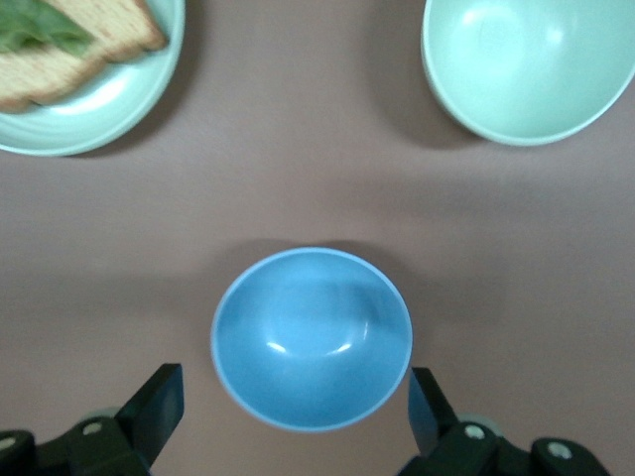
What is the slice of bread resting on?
A mint green plate
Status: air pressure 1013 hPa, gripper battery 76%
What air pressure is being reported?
The reported air pressure is 1013 hPa.
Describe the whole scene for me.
A blue bowl sits on a plain greyish-brown surface between two black gripper fingers at the bottom of the view. A mint green bowl is partly visible at the top right, and a mint green plate holding bread with a green leaf on it is at the top left.
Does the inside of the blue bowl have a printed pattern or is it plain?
Plain, with shiny reflections
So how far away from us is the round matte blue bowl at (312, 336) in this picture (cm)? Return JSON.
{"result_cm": 31.0}
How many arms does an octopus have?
Eight
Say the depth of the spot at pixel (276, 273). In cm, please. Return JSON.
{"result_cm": 28.3}
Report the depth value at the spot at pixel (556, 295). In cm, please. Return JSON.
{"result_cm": 31.7}
